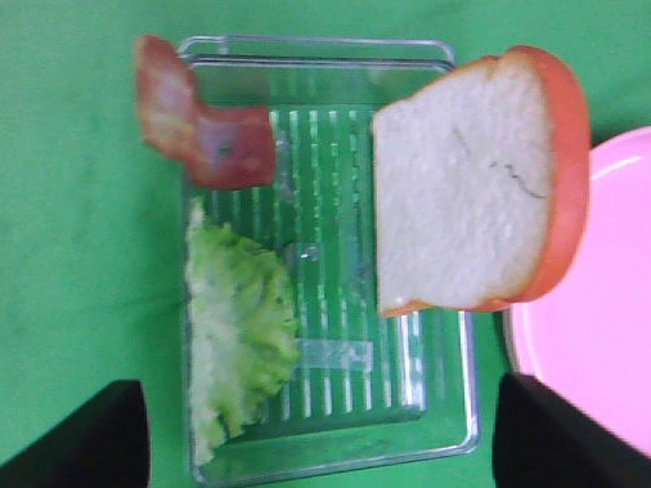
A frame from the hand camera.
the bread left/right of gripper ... right
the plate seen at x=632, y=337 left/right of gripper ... right
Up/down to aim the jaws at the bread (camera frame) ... up
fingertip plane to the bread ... 15.2 centimeters
